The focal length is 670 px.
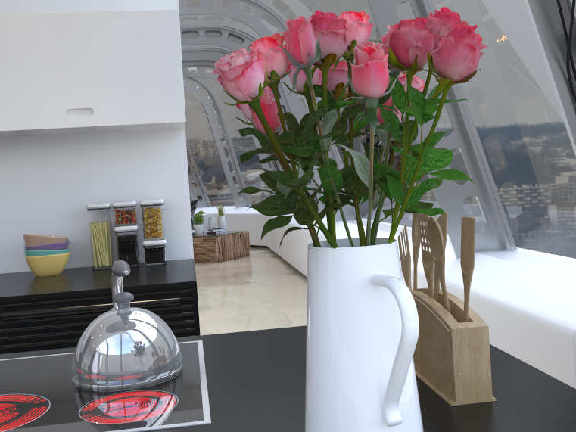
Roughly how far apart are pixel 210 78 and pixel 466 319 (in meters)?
10.7

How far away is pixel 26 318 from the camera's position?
2541 millimetres

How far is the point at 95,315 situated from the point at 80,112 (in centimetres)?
97

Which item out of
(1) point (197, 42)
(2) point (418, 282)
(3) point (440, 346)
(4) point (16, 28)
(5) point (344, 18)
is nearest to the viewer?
(5) point (344, 18)

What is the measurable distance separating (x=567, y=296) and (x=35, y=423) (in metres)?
2.24

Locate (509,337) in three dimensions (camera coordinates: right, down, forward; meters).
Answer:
(0.95, 0.52, 2.90)

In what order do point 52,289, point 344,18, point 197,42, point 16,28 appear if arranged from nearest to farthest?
point 344,18 < point 52,289 < point 16,28 < point 197,42

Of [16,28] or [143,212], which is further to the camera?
[143,212]

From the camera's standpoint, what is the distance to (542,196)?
132 inches

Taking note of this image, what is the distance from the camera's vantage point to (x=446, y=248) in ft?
14.0

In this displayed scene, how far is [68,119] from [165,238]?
74 centimetres

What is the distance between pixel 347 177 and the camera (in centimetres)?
87

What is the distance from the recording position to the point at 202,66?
1129 centimetres

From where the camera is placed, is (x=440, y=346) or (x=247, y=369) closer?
(x=440, y=346)

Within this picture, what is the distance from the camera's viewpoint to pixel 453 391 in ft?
3.57

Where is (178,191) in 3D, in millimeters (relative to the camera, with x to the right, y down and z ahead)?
(-558, -124, 3401)

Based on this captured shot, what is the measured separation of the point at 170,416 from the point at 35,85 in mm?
2256

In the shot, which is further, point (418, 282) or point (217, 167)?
point (217, 167)

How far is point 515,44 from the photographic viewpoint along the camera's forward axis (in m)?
3.07

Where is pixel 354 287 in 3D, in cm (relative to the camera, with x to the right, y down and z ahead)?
(8, 9, 84)

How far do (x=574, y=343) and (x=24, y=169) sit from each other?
8.42 feet

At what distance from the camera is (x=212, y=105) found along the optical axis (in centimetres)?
1276

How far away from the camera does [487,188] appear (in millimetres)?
3884
